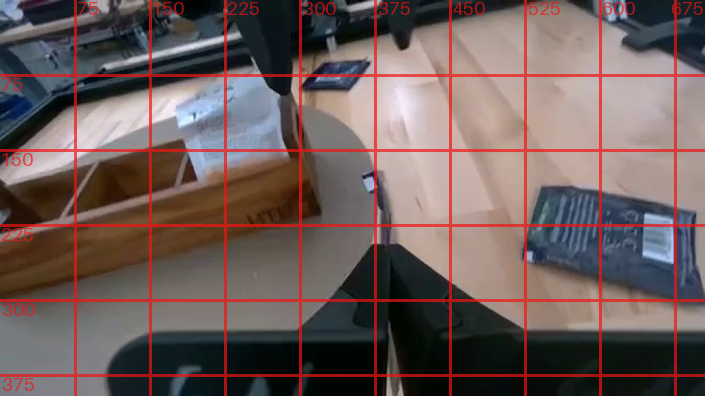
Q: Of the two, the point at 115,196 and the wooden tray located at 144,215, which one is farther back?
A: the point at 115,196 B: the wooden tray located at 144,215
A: A
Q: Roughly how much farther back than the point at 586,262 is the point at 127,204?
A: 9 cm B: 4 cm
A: B
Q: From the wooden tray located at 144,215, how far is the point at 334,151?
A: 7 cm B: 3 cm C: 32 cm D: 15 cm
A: D
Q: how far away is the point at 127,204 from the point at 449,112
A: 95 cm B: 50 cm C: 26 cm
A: C
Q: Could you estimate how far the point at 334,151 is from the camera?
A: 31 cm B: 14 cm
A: A
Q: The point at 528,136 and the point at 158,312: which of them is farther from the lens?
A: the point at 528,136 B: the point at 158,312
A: A
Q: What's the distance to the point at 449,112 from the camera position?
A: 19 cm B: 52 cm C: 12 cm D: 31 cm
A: D
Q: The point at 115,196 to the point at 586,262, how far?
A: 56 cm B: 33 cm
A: B
